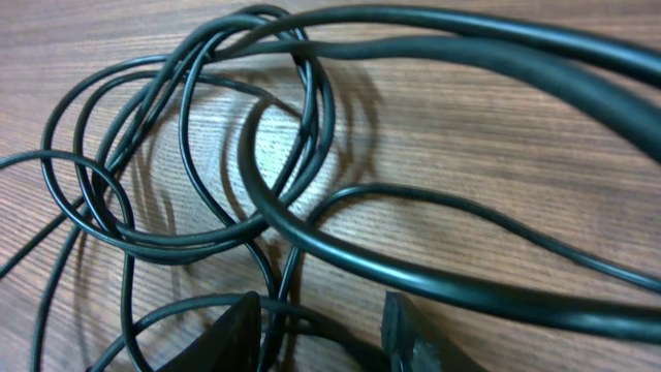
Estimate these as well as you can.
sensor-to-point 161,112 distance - 159 mm
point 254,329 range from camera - 86 mm
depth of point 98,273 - 149 mm
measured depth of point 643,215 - 84 mm
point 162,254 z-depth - 117 mm
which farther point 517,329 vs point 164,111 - Point 164,111
